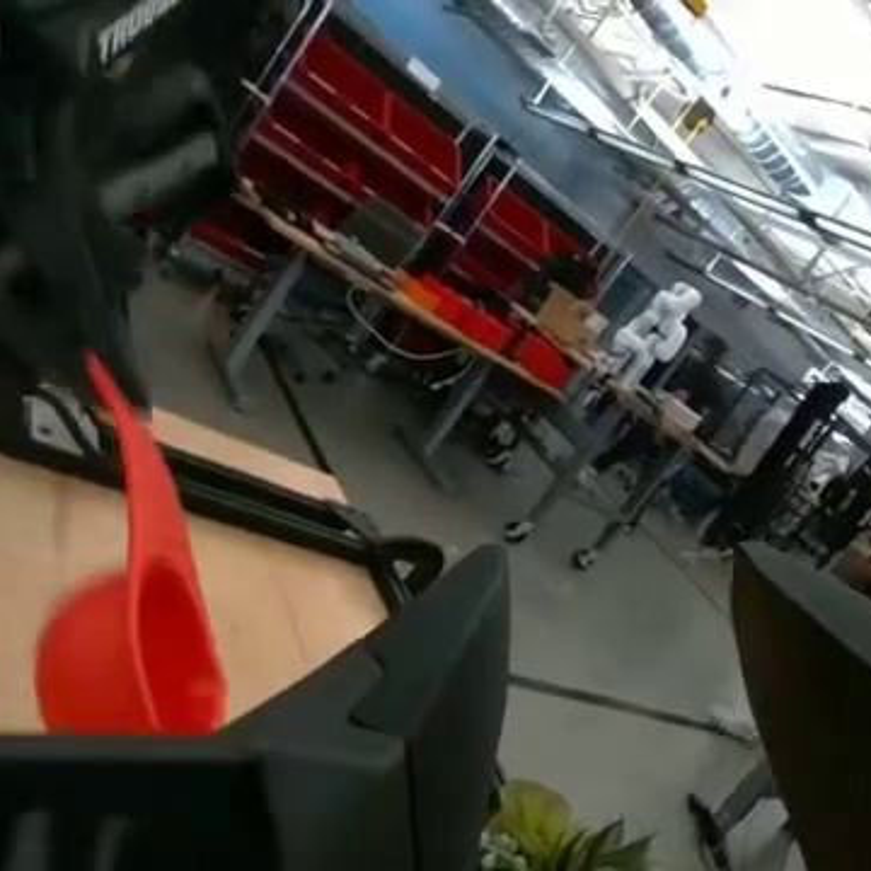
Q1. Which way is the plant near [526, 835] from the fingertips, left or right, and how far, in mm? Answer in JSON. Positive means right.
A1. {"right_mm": -21}

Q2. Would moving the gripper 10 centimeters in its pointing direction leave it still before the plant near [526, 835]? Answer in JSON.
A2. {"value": true}

